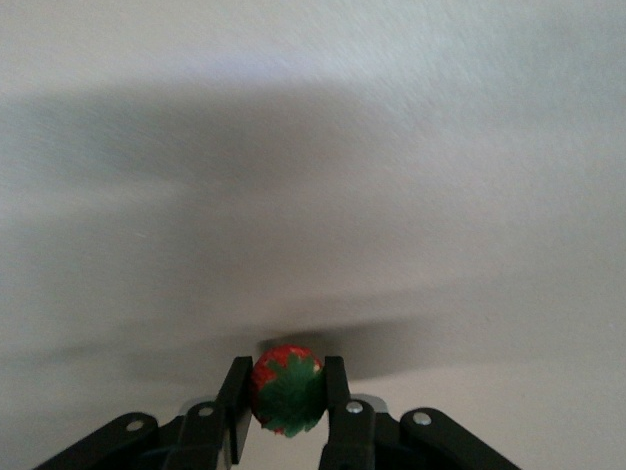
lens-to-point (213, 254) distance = 5.8 in
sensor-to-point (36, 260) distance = 5.7 in
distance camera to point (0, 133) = 5.1 in
